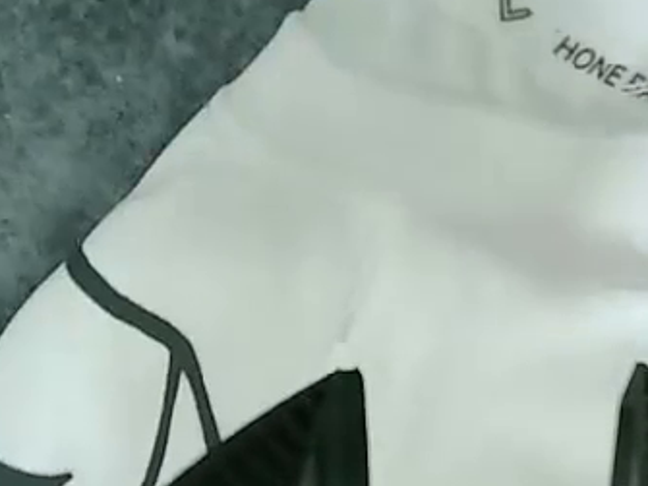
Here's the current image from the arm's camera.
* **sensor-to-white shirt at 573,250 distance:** 0.146m
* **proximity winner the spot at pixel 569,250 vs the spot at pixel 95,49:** the spot at pixel 569,250
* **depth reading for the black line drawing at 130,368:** 0.164m
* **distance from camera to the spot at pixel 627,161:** 0.138m
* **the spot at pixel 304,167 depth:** 0.150m
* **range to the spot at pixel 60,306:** 0.161m
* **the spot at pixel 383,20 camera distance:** 0.136m
